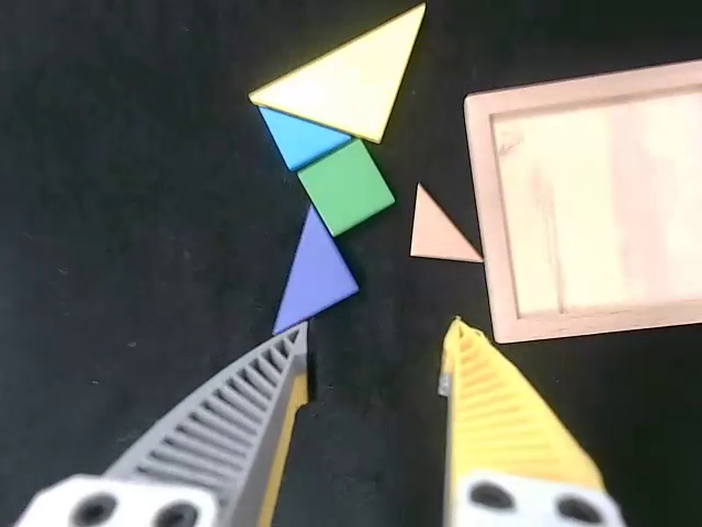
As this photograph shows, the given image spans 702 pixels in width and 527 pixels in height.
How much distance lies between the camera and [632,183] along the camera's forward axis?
0.238 m

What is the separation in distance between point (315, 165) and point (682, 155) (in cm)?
17.4

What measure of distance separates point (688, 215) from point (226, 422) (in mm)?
239

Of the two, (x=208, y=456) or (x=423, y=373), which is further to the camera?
(x=423, y=373)

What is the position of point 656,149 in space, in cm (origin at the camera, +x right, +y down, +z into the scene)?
(15.0, -5.1, 23.6)

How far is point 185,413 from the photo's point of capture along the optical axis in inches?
3.64

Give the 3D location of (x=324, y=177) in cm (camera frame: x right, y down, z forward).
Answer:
(-0.7, -3.9, 24.3)

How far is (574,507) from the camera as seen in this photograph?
0.237ft

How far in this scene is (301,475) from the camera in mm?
254

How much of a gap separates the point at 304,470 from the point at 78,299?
148 millimetres

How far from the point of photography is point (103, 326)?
0.865 ft

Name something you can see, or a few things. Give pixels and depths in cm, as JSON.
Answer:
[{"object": "yellow triangle", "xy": [346, 78], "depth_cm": 24.4}, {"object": "green square", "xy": [346, 186], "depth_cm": 24.3}, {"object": "blue triangle", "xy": [298, 136], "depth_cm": 24.6}, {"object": "purple triangle", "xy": [317, 275], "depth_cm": 24.3}, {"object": "tan triangle", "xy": [439, 232], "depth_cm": 24.1}]

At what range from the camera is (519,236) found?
0.795 feet

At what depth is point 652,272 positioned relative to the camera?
0.237m

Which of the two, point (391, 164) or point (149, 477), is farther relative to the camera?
point (391, 164)

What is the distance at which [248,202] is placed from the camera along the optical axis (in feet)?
0.842

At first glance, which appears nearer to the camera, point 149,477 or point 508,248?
point 149,477

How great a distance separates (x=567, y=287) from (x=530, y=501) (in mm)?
190
